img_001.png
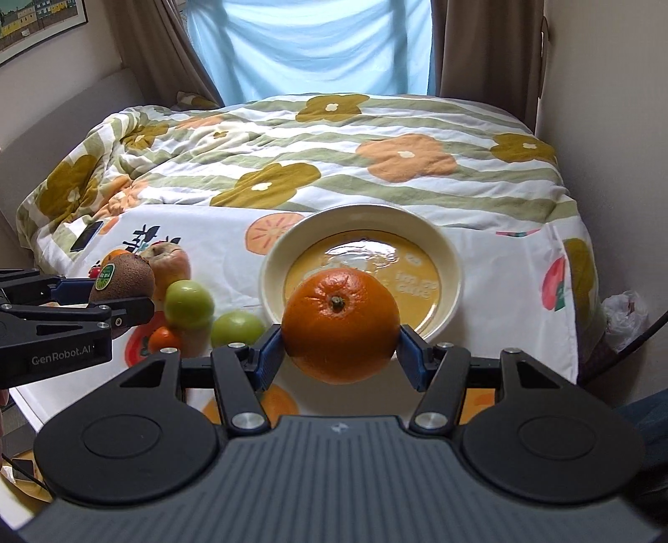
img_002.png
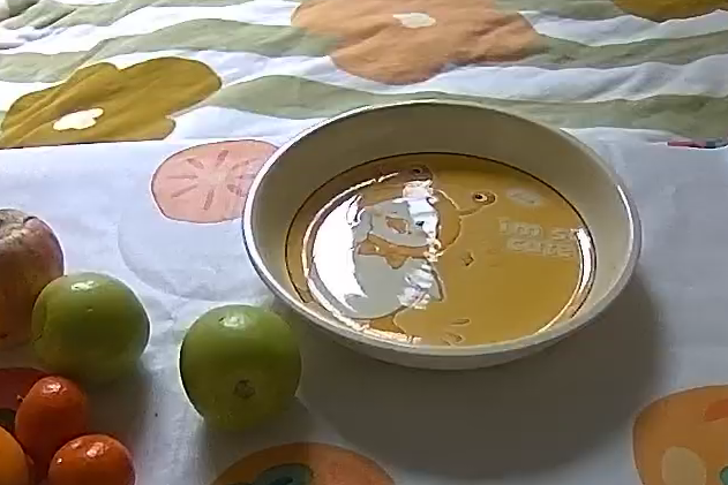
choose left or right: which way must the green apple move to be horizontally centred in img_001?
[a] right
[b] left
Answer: a
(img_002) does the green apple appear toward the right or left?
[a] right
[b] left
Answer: b
